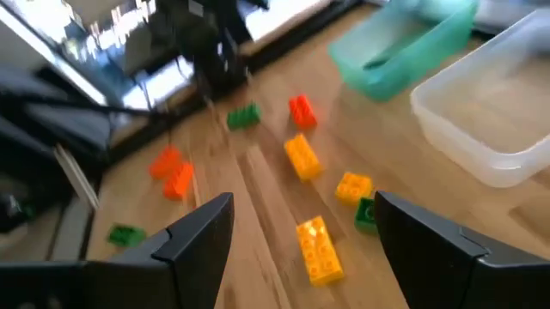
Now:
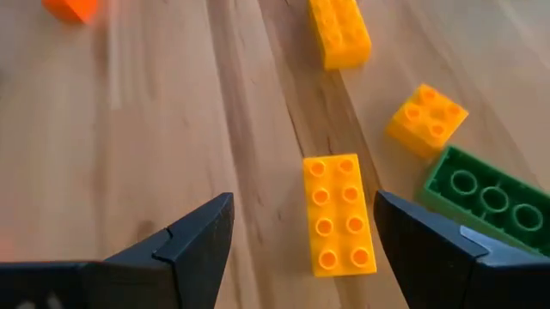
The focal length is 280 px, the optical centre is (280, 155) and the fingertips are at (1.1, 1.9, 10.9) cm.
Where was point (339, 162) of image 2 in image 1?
[312, 222]
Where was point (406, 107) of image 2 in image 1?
[339, 186]
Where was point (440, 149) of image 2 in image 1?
[358, 200]
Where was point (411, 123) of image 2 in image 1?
[342, 193]
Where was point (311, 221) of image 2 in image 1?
[304, 255]
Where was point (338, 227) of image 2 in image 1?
[316, 253]
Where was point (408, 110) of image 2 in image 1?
[339, 187]
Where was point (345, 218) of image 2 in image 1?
[318, 248]
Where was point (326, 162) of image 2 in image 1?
[305, 224]
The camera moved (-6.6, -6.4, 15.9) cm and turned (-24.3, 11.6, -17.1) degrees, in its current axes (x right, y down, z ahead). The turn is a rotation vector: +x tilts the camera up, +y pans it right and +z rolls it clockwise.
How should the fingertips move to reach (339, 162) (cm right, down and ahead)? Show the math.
Match in image 1: (312, 222)
Lens distortion: small
Corrected for the turn = (312, 222) rotated by (24.3, -11.6, 17.1) degrees = (252, 101)
Shift in x = 252 - 339 = -87 px
Pixels from centre = 252 - 280 = -28 px
Depth = (focal length * move right - pixels from centre * move ahead) / shift = (280 * (-6.6) - (-28) * 15.9) / (-87) = (-1848 - (-445.2)) / (-87) = -1402.8 / (-87) = 16.1 cm
Right of the camera = (x - centre x) * depth / focal length = (339 - 280) * 16.1 / 280 = 3.4 cm
Down from the camera = (y - centre y) * depth / focal length = (162 - 155) * 16.1 / 280 = 0.4 cm
From the fingertips = (right, down, depth) - fingertips = (3.4, 0.4, 16.1) - (1.1, 1.9, 10.9) = (2.3, -1.5, 5.2) cm
Would the fingertips close on that exact spot? no
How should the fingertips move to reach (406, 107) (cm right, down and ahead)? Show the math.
Match in image 1: (339, 186)
Lens distortion: small
Corrected for the turn = (339, 186) rotated by (24.3, -11.6, 17.1) degrees = (289, 74)
Shift in x = 289 - 406 = -117 px
Pixels from centre = 289 - 280 = 9 px
Depth = (focal length * move right - pixels from centre * move ahead) / shift = (280 * (-6.6) - 9 * 15.9) / (-117) = (-1848 - 143.1) / (-117) = -1991.1 / (-117) = 17.0 cm
Right of the camera = (x - centre x) * depth / focal length = (406 - 280) * 17.0 / 280 = 7.7 cm
Down from the camera = (y - centre y) * depth / focal length = (107 - 155) * 17.0 / 280 = -2.9 cm
From the fingertips = (right, down, depth) - fingertips = (7.7, -2.9, 17.0) - (1.1, 1.9, 10.9) = (6.6, -4.8, 6.1) cm
Would the fingertips close on that exact spot? no
